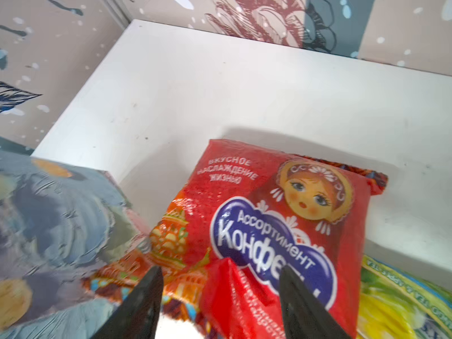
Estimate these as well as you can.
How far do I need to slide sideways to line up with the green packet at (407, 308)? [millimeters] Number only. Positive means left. -157
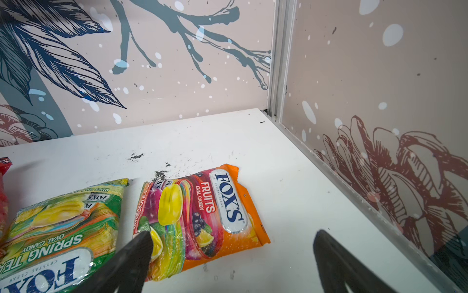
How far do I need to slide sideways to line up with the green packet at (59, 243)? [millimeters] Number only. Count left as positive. +187
